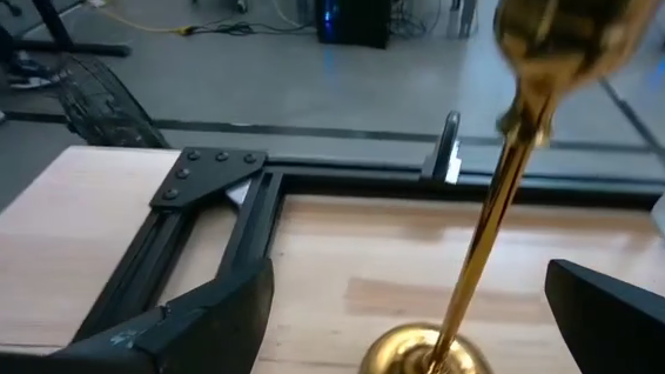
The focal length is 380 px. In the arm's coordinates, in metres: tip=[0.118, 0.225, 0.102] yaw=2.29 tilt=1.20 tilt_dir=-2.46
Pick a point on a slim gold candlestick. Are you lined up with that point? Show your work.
Slim gold candlestick: at (568, 40)
Where the gripper would land if lowered vertically: (409, 281)
Offset right in the image ≈ 0.012 m
Offset up in the image ≈ -0.008 m (as if seen from straight overhead; perspective puts the point's pixel above the landing spot)
Image right, in the arm's axes = (cos(yaw), sin(yaw)) = (cos(2.29), sin(2.29)) = (-0.659, 0.752)
Image up, in the arm's axes = (-sin(yaw), cos(yaw)) = (-0.752, -0.659)
Move = offset right · image right + offset up · image up = 0.012 · (-0.659, 0.752) + (-0.008) · (-0.752, -0.659) = (-0.002, 0.014) m
New position = tip + move = (0.118, 0.225) + (-0.002, 0.014) = (0.116, 0.239) m
Length of the move = √((-0.002)² + 0.014²) = 0.014 m
Lined up (within 0.02 m)? 0.014 < 0.02, so yes
